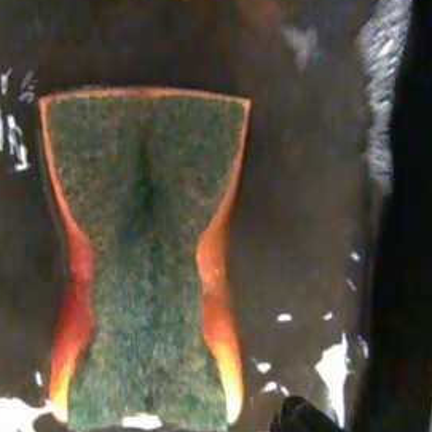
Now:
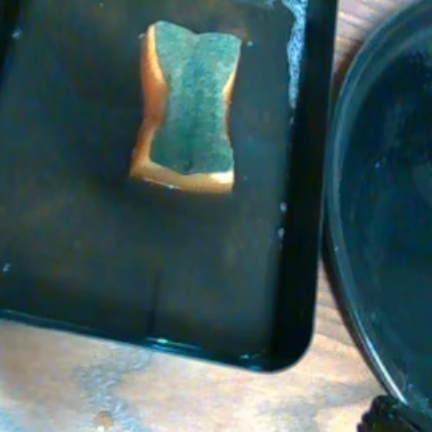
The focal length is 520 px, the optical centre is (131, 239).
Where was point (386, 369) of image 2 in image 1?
out of view
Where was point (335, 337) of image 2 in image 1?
out of view
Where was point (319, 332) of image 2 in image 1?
out of view
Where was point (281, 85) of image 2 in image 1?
[349, 140]
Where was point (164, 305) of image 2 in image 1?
out of view
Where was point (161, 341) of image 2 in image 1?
out of view
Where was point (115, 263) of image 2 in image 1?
out of view
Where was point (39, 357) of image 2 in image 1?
out of view
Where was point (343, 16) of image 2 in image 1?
out of view
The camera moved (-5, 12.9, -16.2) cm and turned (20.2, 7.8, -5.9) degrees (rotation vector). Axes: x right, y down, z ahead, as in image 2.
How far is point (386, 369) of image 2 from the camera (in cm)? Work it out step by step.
Same point in image 1: out of view, so can't triangulate
Depth ≈ 28.2 cm
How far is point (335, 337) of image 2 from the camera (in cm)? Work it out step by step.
Same point in image 1: out of view, so can't triangulate
Depth ≈ 29.3 cm
